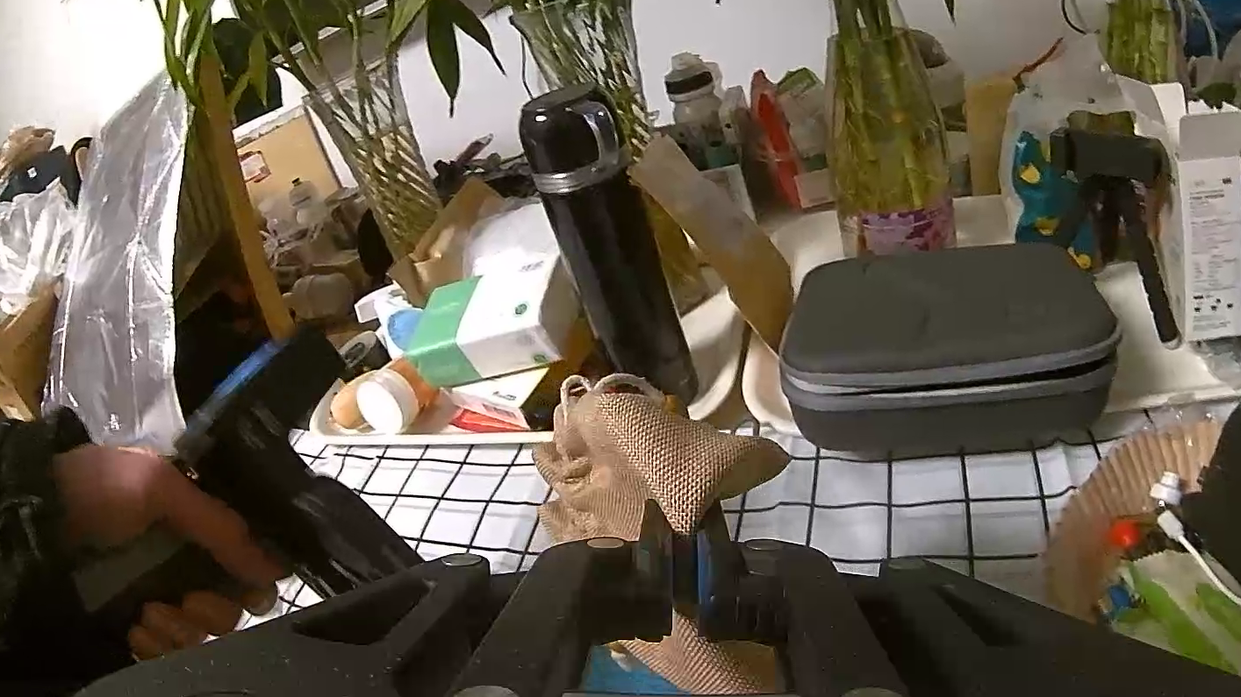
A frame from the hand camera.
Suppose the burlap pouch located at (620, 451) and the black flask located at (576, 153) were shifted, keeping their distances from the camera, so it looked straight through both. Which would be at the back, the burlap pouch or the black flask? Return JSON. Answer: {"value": "the black flask"}
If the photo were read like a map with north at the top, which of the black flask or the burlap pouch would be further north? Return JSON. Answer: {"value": "the black flask"}
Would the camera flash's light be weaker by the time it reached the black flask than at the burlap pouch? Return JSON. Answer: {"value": "yes"}
